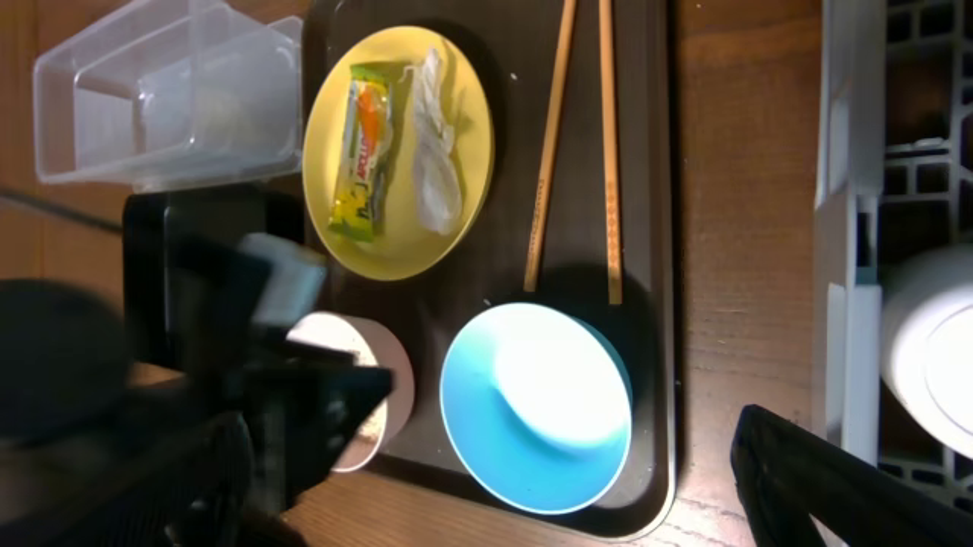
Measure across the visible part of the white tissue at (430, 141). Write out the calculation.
Physical size ≈ 12.2 cm
Endpoints: (421, 64), (443, 234)
Size in the image = √((443 − 421)² + (234 − 64)²) = 171 px
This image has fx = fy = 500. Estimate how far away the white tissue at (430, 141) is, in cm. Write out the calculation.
Distance from the camera = focal length × physical size ÷ size in the image = 500 × 12.2 ÷ 171 = 35.7 cm
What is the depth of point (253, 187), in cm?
43.4
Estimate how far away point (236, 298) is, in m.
0.237
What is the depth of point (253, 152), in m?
0.411
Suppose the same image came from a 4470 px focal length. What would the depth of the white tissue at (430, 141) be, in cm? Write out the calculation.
Distance from the camera = focal length × physical size ÷ size in the image = 4470 × 12.2 ÷ 171 = 318.9 cm
